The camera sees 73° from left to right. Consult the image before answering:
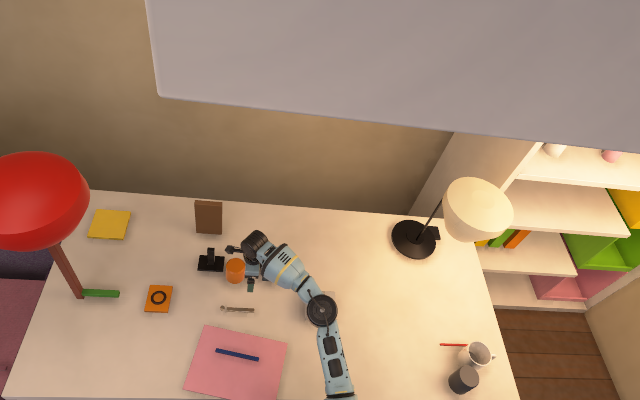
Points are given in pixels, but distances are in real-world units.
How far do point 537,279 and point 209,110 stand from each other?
2.222 meters

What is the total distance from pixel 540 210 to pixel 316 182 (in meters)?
1.206

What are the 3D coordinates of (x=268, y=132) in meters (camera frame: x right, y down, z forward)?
(-0.269, -0.353, 2.276)

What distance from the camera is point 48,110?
211.6 cm

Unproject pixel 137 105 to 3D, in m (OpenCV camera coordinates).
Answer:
(-0.884, -0.458, 2.110)

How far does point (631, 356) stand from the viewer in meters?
2.432

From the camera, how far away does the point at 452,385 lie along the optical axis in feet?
5.021

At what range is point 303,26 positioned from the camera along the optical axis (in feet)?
0.340

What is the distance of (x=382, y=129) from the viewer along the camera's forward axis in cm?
228.5

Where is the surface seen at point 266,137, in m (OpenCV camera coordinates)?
(-0.283, -0.331, 2.304)

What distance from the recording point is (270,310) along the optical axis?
5.278ft

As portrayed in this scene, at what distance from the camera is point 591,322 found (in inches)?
107.42

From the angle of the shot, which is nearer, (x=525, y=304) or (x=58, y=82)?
(x=58, y=82)

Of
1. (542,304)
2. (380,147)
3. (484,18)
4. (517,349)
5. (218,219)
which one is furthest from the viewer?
(542,304)

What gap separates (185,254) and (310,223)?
20.86 inches

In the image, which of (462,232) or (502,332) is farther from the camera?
(502,332)

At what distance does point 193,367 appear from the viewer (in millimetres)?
1432

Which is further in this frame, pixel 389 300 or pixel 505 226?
pixel 389 300

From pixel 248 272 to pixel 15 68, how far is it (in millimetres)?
1456

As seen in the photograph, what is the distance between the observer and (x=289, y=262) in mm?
1363

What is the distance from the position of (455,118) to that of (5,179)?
3.947ft

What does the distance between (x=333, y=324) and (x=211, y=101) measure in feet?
4.133

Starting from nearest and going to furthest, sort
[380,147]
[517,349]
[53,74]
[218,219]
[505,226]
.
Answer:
[505,226], [218,219], [53,74], [380,147], [517,349]
